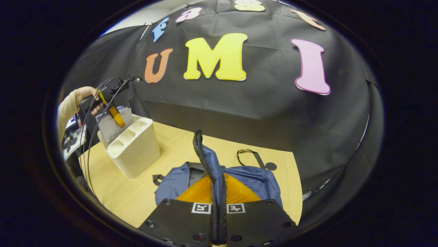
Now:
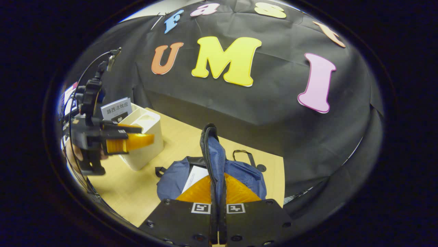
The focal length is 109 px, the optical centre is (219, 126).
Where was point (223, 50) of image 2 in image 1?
[212, 49]
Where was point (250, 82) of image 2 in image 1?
[243, 75]
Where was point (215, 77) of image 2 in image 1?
[207, 76]
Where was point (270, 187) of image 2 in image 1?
[285, 186]
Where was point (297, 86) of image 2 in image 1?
[291, 72]
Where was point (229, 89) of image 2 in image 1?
[222, 86]
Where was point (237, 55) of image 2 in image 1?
[226, 52]
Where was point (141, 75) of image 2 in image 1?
[135, 86]
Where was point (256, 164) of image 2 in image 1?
[265, 162]
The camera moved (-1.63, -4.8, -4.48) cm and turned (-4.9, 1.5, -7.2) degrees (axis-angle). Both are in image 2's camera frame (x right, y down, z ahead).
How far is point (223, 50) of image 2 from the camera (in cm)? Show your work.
Match in image 1: (212, 49)
Lens distortion: too large to triangulate
Depth by eye ≈ 46.1 cm
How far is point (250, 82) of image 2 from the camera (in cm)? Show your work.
Match in image 1: (243, 75)
Lens distortion: too large to triangulate
Depth by eye ≈ 48.6 cm
